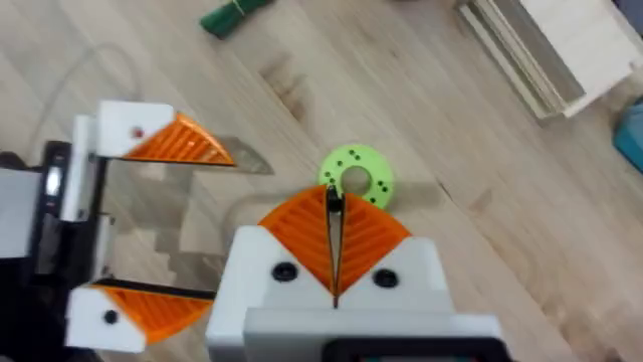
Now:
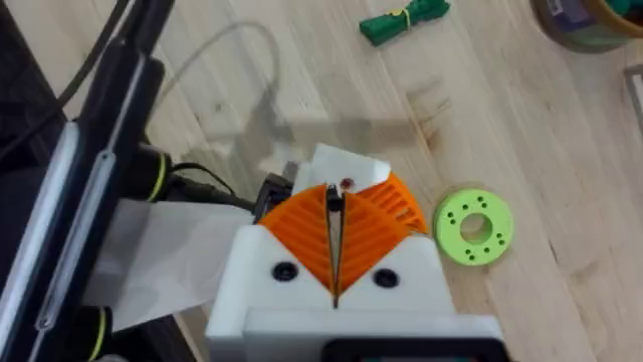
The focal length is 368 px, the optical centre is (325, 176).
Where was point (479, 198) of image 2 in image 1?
[351, 152]
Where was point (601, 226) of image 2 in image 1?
[482, 153]
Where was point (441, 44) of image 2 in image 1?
[281, 24]
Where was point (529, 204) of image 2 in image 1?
[406, 148]
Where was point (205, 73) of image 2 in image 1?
[71, 99]
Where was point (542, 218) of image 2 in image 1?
[422, 159]
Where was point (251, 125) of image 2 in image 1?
hidden
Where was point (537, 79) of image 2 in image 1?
[377, 33]
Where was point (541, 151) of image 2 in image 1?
[401, 96]
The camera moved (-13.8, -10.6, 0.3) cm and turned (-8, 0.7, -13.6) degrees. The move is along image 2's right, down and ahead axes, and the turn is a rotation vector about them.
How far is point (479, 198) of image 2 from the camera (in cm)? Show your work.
Match in image 1: (351, 152)
Lens distortion: small
Without the rotation = (351, 152) rotated by (8, -0.7, 13.6) degrees = (358, 107)
Shift in x = 358 - 479 = -121 px
Pixels from centre = 358 - 325 = 33 px
Depth = (focal length · move right - pixels from centre · move ahead) / shift = (368 · (-13.8) - 33 · 0.3) / (-121) = (-5078.4 - 9.9) / (-121) = -5088.3 / (-121) = 42.1 cm
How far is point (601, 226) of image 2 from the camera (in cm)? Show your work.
Match in image 1: (482, 153)
Lens distortion: small
Without the rotation = (482, 153) rotated by (8, -0.7, 13.6) degrees = (486, 139)
Shift in x = 486 - 601 = -115 px
Pixels from centre = 486 - 325 = 161 px
Depth = (focal length · move right - pixels from centre · move ahead) / shift = (368 · (-13.8) - 161 · 0.3) / (-115) = (-5078.4 - 48.3) / (-115) = -5126.7 / (-115) = 44.6 cm
